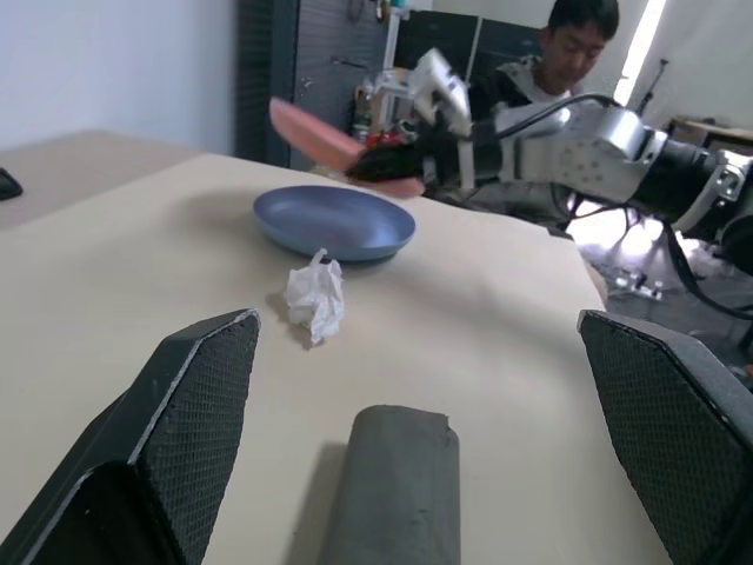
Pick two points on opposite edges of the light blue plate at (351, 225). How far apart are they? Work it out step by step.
True size: about 17.9 cm
Opposite edges: (254, 213), (413, 234)
Apparent size = sqrt((413 - 254)^2 + (234 - 213)^2) = 160 px
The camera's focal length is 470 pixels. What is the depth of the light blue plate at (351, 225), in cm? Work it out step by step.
Distance from the camera = focal length * true size / apparent size = 470 * 17.9 / 160 = 52.6 cm
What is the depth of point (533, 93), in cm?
130.9
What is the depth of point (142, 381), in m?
0.067
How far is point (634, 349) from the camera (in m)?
0.081
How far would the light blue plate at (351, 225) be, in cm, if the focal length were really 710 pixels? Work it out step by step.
Distance from the camera = focal length * true size / apparent size = 710 * 17.9 / 160 = 79.4 cm
